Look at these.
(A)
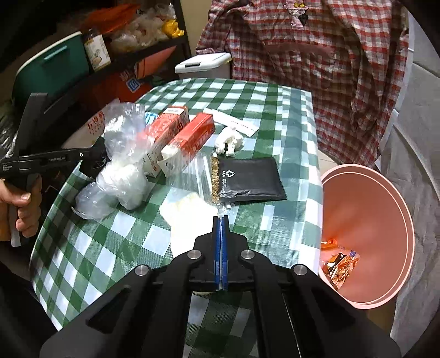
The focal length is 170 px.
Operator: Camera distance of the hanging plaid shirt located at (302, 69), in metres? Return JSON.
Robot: {"value_m": 0.483}
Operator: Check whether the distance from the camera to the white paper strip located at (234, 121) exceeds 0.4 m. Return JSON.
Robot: {"value": false}
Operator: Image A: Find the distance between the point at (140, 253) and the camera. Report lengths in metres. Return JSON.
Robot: {"value_m": 0.165}
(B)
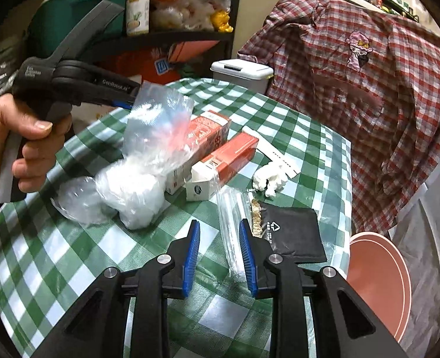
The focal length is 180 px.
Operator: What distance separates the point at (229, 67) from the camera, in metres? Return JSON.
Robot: {"value_m": 0.540}
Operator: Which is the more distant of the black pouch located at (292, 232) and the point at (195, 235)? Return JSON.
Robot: {"value": "black pouch located at (292, 232)"}
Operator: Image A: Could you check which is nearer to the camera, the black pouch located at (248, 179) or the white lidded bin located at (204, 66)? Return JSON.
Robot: {"value": "black pouch"}
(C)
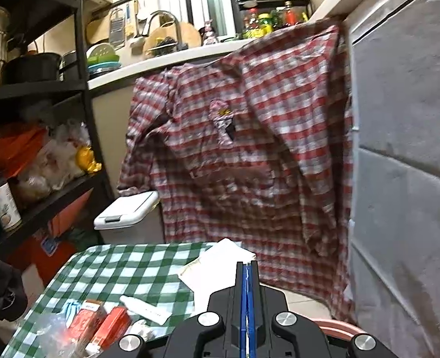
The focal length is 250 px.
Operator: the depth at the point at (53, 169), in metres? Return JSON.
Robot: {"value_m": 0.784}
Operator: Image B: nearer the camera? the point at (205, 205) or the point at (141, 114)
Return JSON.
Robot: {"value": "point at (141, 114)"}
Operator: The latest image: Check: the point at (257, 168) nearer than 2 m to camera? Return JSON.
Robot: {"value": true}
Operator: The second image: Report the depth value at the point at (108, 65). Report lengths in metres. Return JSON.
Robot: {"value_m": 0.351}
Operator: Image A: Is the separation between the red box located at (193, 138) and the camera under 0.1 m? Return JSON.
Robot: {"value": false}
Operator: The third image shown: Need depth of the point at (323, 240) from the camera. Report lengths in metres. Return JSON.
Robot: {"value_m": 0.567}
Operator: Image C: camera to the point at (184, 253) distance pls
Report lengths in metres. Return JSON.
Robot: {"value_m": 0.564}
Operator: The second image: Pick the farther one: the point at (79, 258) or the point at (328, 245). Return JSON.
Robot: {"value": "point at (328, 245)"}
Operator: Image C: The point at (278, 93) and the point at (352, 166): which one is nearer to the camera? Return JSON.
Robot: {"value": "point at (352, 166)"}
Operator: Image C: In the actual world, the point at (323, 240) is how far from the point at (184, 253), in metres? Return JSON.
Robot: {"value_m": 0.338}
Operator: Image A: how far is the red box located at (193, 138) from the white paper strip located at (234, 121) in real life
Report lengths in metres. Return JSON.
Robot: {"value_m": 0.096}
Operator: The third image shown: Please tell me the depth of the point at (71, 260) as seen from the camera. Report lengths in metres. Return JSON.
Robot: {"value_m": 0.590}
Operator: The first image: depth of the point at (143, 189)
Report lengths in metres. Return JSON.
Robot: {"value_m": 0.194}
